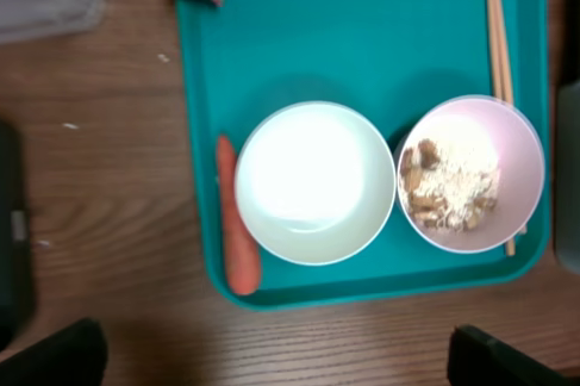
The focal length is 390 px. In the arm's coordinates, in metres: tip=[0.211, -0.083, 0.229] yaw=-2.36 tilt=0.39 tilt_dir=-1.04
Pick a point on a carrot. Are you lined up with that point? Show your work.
Carrot: at (238, 231)
Going straight down, the gripper lands at: (250, 230)
Offset right in the image ~ -0.008 m
Offset up in the image ~ -0.004 m
Image right, in the arm's axes = (cos(yaw), sin(yaw)) = (cos(-2.36), sin(-2.36)) = (-0.710, -0.704)
Image up, in the arm's axes = (-sin(yaw), cos(yaw)) = (0.704, -0.710)
Move = offset right * image right + offset up * image up = -0.008 * (-0.710, -0.704) + (-0.004) * (0.704, -0.710) = (0.003, 0.008) m
Target = tip + move = (0.211, -0.083) + (0.003, 0.008) = (0.214, -0.075) m
Length of the move = sqrt(0.003**2 + 0.008**2) = 0.009 m
Lined up (within 0.02 m)? 0.009 < 0.02, so yes
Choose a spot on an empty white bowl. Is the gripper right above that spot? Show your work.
Empty white bowl: at (312, 182)
Going straight down, the gripper lands at: (250, 230)
Offset right in the image ~ 0.053 m
Offset up in the image ~ 0.035 m
Image right, in the arm's axes = (cos(yaw), sin(yaw)) = (cos(-2.36), sin(-2.36)) = (-0.710, -0.704)
Image up, in the arm's axes = (-sin(yaw), cos(yaw)) = (0.704, -0.710)
Move = offset right * image right + offset up * image up = 0.053 * (-0.710, -0.704) + 0.035 * (0.704, -0.710) = (-0.013, -0.062) m
Target = tip + move = (0.211, -0.083) + (-0.013, -0.062) = (0.198, -0.145) m
Length of the move = sqrt((-0.013)**2 + (-0.062)**2) = 0.063 m
Lined up (within 0.02 m)? 0.063 >= 0.02, so no
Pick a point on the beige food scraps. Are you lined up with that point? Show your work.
Beige food scraps: at (447, 184)
Going straight down, the gripper lands at: (250, 230)
Offset right in the image ~ 0.160 m
Offset up in the image ~ 0.035 m
Image right, in the arm's axes = (cos(yaw), sin(yaw)) = (cos(-2.36), sin(-2.36)) = (-0.710, -0.704)
Image up, in the arm's axes = (-sin(yaw), cos(yaw)) = (0.704, -0.710)
Move = offset right * image right + offset up * image up = 0.160 * (-0.710, -0.704) + 0.035 * (0.704, -0.710) = (-0.089, -0.137) m
Target = tip + move = (0.211, -0.083) + (-0.089, -0.137) = (0.122, -0.220) m
Length of the move = sqrt((-0.089)**2 + (-0.137)**2) = 0.163 m
Lined up (within 0.02 m)? 0.163 >= 0.02, so no
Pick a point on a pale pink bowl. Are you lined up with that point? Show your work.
Pale pink bowl: at (516, 138)
Going straight down, the gripper lands at: (250, 230)
Offset right in the image ~ 0.212 m
Offset up in the image ~ 0.072 m
Image right, in the arm's axes = (cos(yaw), sin(yaw)) = (cos(-2.36), sin(-2.36)) = (-0.710, -0.704)
Image up, in the arm's axes = (-sin(yaw), cos(yaw)) = (0.704, -0.710)
Move = offset right * image right + offset up * image up = 0.212 * (-0.710, -0.704) + 0.072 * (0.704, -0.710) = (-0.100, -0.200) m
Target = tip + move = (0.211, -0.083) + (-0.100, -0.200) = (0.111, -0.283) m
Length of the move = sqrt((-0.100)**2 + (-0.200)**2) = 0.224 m
Lined up (within 0.02 m)? 0.224 >= 0.02, so no
